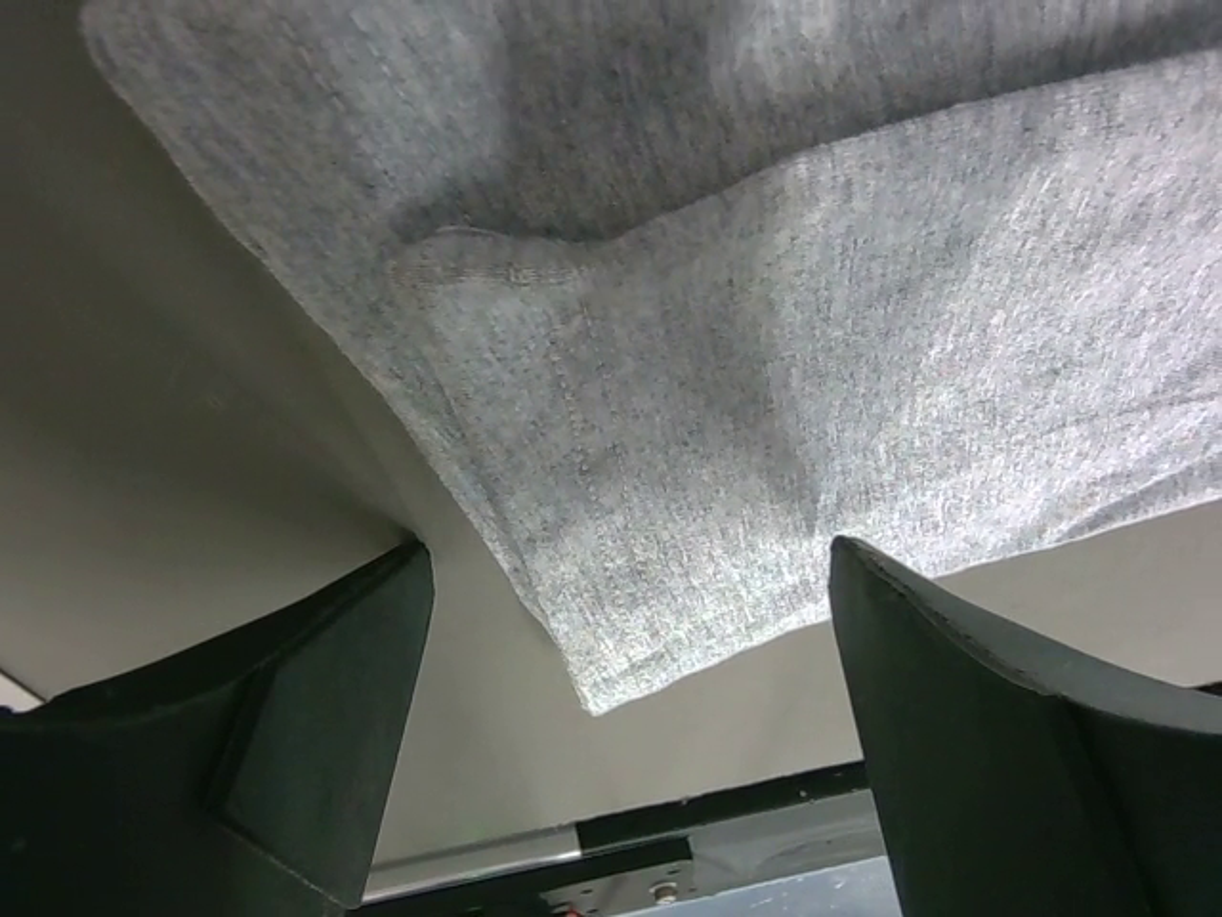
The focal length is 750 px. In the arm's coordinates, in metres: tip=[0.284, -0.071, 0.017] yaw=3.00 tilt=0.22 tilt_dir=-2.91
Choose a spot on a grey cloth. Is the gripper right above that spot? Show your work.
Grey cloth: at (930, 339)
Spot straight below the gripper: (625, 555)
Error right in the image ~ 0.052 m
Error up in the image ~ 0.045 m
Image right, in the arm's axes = (cos(yaw), sin(yaw)) = (cos(3.00), sin(3.00)) = (-0.990, 0.141)
Image up, in the arm's axes = (-sin(yaw), cos(yaw)) = (-0.141, -0.990)
Move = error right * image right + error up * image up = 0.052 * (-0.990, 0.141) + 0.045 * (-0.141, -0.990) = (-0.058, -0.037) m
Goal = tip + move = (0.284, -0.071) + (-0.058, -0.037) = (0.226, -0.108) m
Distance to move = sqrt((-0.058)**2 + (-0.037)**2) = 0.069 m
Lined up (within 0.02 m)? 0.069 >= 0.02, so no
